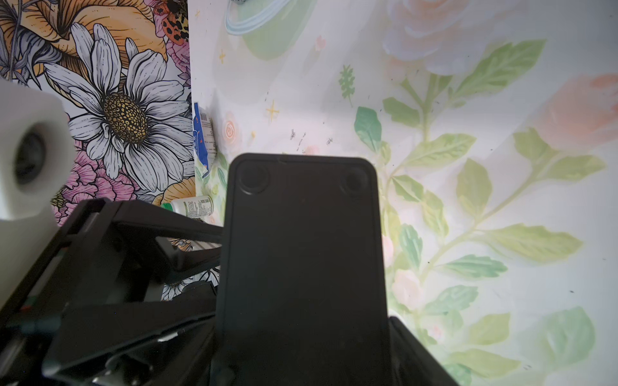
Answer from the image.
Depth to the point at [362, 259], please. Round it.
9 centimetres

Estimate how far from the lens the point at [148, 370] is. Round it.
10 centimetres

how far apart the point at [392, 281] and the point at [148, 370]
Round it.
25 centimetres

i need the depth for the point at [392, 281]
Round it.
27 centimetres

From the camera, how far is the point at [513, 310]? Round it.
19 centimetres

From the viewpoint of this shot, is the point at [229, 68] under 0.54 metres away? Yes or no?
yes

